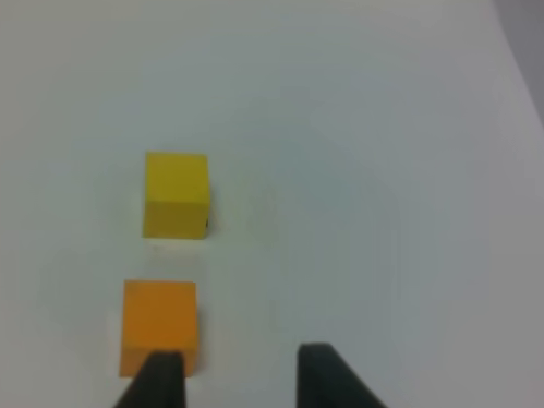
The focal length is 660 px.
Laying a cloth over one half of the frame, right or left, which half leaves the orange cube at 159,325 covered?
left
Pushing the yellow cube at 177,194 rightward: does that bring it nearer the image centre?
yes
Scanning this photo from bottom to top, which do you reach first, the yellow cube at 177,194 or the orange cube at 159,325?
the orange cube
